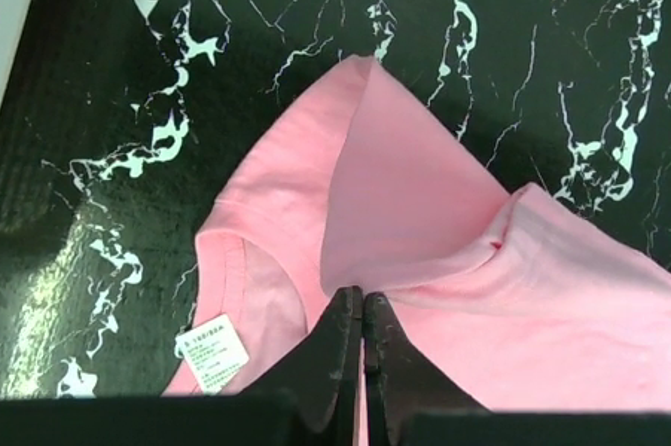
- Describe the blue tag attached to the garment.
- The tag on the garment is white, not blue, and has small dark print on it.
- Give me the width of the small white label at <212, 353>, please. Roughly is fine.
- 3 cm
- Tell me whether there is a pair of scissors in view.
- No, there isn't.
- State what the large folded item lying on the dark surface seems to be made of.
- Soft fabric
